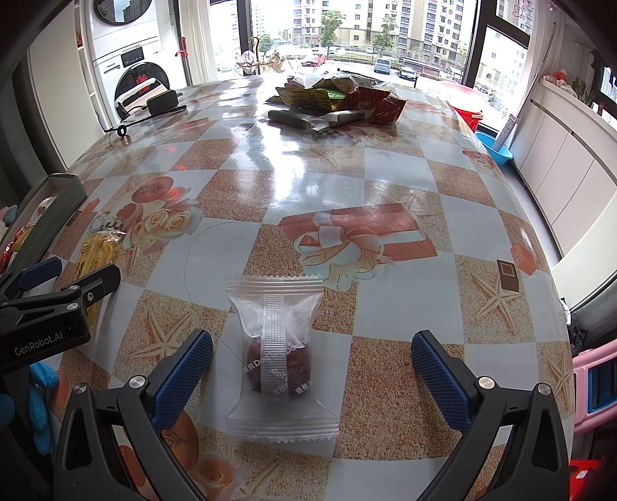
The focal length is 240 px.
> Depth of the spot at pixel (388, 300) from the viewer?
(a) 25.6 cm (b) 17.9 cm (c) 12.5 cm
(c)
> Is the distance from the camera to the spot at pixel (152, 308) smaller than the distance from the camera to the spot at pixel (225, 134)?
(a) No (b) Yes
(b)
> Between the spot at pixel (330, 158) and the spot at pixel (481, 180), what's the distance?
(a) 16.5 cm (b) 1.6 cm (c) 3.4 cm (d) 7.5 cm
(a)
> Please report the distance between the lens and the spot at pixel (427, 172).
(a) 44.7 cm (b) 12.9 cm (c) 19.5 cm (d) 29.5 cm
(c)
